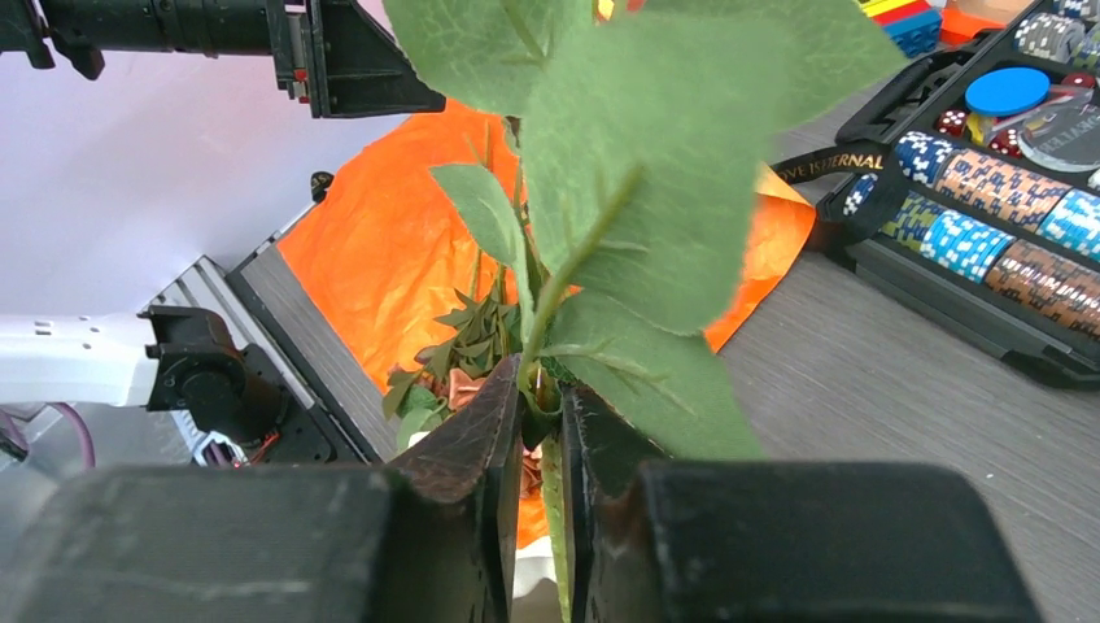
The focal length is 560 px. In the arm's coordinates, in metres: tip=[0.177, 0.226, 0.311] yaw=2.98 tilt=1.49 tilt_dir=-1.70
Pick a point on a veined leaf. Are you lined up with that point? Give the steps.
Veined leaf: at (654, 370)
Spot straight below the gripper: (688, 571)
Gap right in the picture ≈ 0.033 m (measured in the arm's xy plane; from this camera angle, the point appears left of the landing spot)
Gap up in the picture ≈ -0.017 m (measured in the arm's xy plane; from this camera angle, the point appears above the landing spot)
Picture right, in the arm's axes = (cos(yaw), sin(yaw)) = (cos(2.98), sin(2.98)) = (-0.987, 0.161)
Picture up, in the arm's axes = (-sin(yaw), cos(yaw)) = (-0.161, -0.987)
Move = gap right * picture right + gap up * picture up = 0.033 * (-0.987, 0.161) + (-0.017) * (-0.161, -0.987) = (-0.030, 0.022) m
New position = tip + move = (0.177, 0.226) + (-0.030, 0.022) = (0.147, 0.248) m
Length of the move = sqrt((-0.030)^2 + 0.022^2) = 0.037 m
Lined up (within 0.02 m)? 0.037 >= 0.02, so no
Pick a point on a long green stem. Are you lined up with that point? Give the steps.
Long green stem: at (555, 288)
Spot straight below the gripper: (688, 571)
Gap right in the picture ≈ 0.018 m (measured in the arm's xy plane; from this camera angle, the point appears left of the landing spot)
Gap up in the picture ≈ -0.006 m (measured in the arm's xy plane; from this camera angle, the point appears above the landing spot)
Picture right, in the arm's axes = (cos(yaw), sin(yaw)) = (cos(2.98), sin(2.98)) = (-0.987, 0.161)
Picture up, in the arm's axes = (-sin(yaw), cos(yaw)) = (-0.161, -0.987)
Move = gap right * picture right + gap up * picture up = 0.018 * (-0.987, 0.161) + (-0.006) * (-0.161, -0.987) = (-0.017, 0.009) m
New position = tip + move = (0.177, 0.226) + (-0.017, 0.009) = (0.160, 0.235) m
Length of the move = sqrt((-0.017)^2 + 0.009^2) = 0.019 m
Lined up (within 0.02 m)? 0.019 < 0.02, so yes
